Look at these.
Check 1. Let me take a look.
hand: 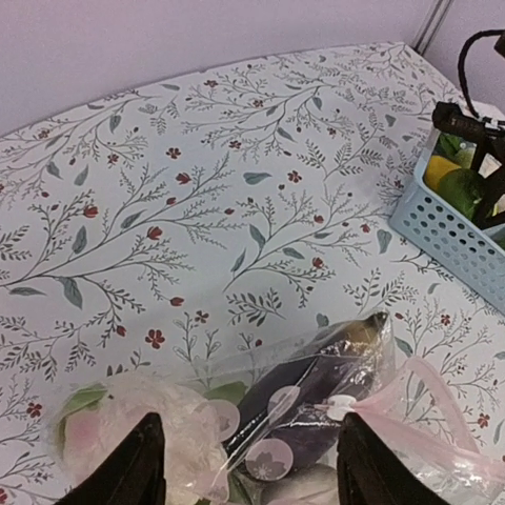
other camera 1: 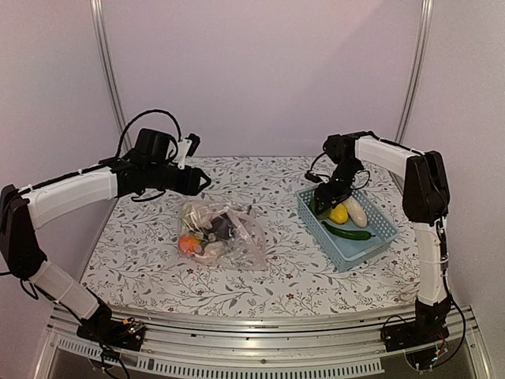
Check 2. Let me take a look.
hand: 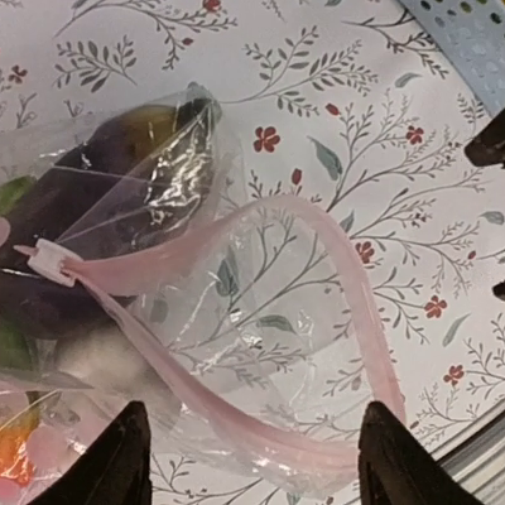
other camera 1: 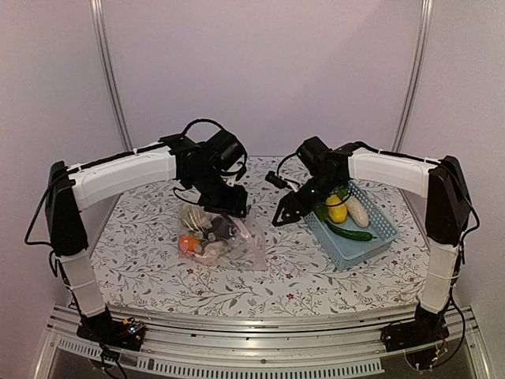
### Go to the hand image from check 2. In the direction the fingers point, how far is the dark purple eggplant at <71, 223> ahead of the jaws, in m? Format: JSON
{"estimate_m": 0.057}

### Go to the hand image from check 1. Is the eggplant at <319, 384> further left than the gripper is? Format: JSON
{"estimate": false}

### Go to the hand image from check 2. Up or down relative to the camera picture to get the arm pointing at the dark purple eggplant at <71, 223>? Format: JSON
{"estimate": "up"}

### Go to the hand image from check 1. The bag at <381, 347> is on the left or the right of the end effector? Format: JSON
{"estimate": "right"}

